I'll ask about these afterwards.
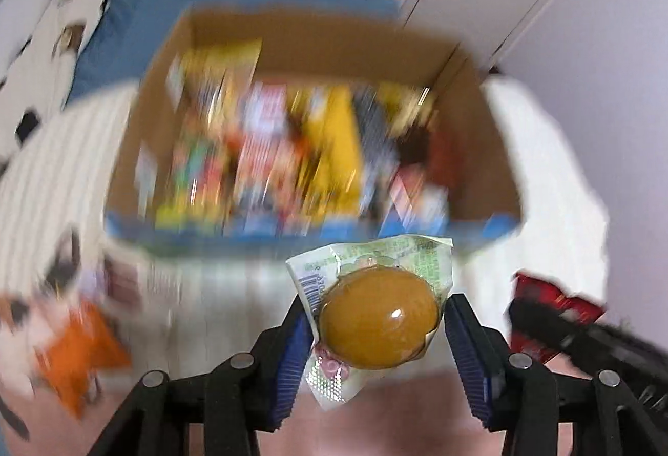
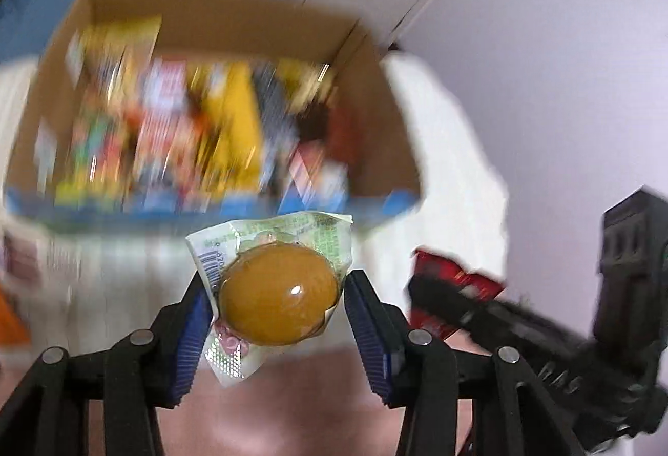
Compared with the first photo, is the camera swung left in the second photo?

no

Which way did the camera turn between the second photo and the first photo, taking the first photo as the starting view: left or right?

right

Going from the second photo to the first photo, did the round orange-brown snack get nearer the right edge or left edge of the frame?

right edge

